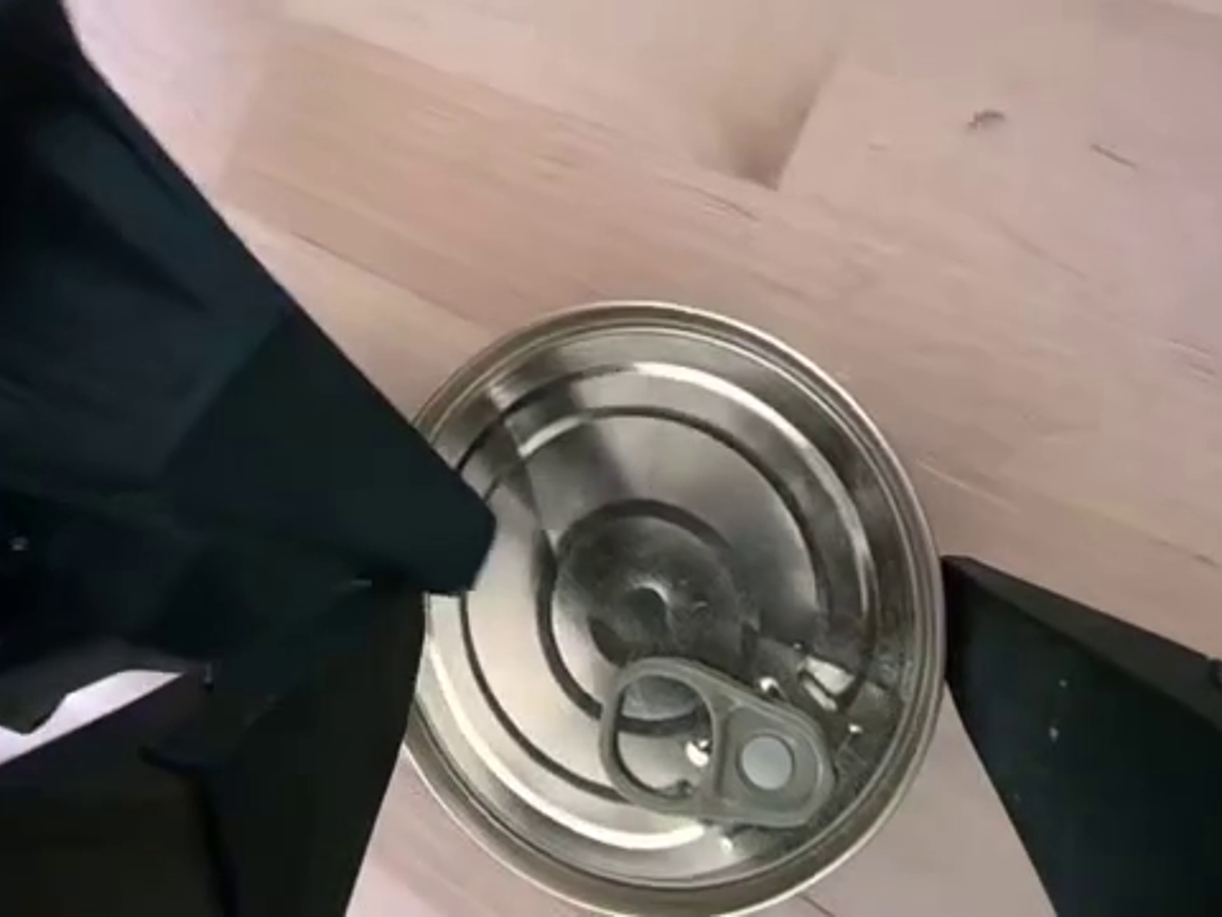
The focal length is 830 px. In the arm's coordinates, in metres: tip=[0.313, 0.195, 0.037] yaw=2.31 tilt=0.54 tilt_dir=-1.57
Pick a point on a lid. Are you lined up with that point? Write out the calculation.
Lid: at (673, 612)
Spot straight below the gripper: (714, 582)
Error right in the image ≈ -0.005 m
Error up in the image ≈ -0.004 m
Image right, in the arm's axes = (cos(yaw), sin(yaw)) = (cos(2.31), sin(2.31)) = (-0.674, 0.739)
Image up, in the arm's axes = (-sin(yaw), cos(yaw)) = (-0.739, -0.674)
Move = error right × image right + error up × image up = -0.005 × (-0.674, 0.739) + (-0.004) × (-0.739, -0.674) = (0.006, -0.001) m
Target = tip + move = (0.313, 0.195) + (0.006, -0.001) = (0.319, 0.194) m
Distance to move = √(0.006² + (-0.001)²) = 0.006 m
Lined up (within 0.02 m)? 0.006 < 0.02, so yes
